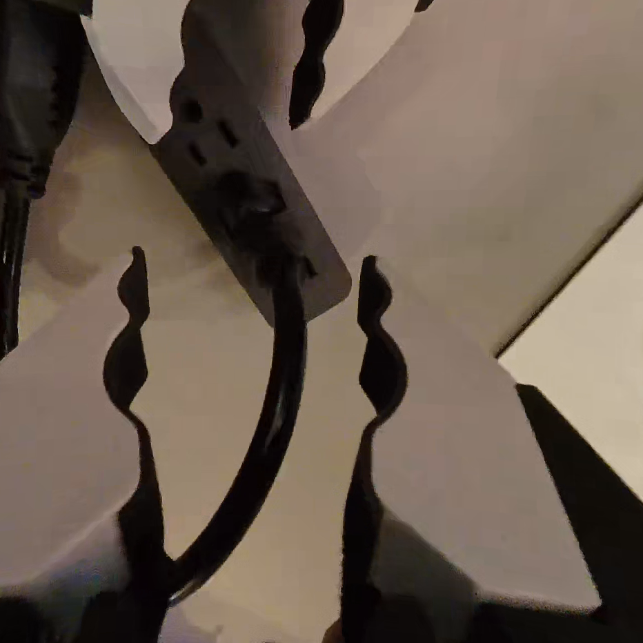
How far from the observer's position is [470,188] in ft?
0.797

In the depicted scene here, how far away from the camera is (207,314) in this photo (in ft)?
0.779

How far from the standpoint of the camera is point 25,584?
2.30 inches

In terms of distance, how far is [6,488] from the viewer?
6.8cm

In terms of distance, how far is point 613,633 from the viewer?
2.49 inches

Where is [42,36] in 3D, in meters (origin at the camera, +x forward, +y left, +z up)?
(0.159, 0.087, 0.087)

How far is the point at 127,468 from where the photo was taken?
2.88 inches

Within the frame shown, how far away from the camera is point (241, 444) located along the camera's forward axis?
27.1 centimetres

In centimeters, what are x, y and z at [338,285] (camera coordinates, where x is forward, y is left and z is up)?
(22.3, -0.4, 1.4)

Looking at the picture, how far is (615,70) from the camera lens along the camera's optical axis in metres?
0.237

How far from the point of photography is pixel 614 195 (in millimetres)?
262

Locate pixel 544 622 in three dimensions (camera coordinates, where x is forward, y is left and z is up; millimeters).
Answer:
(63, -23, -32)
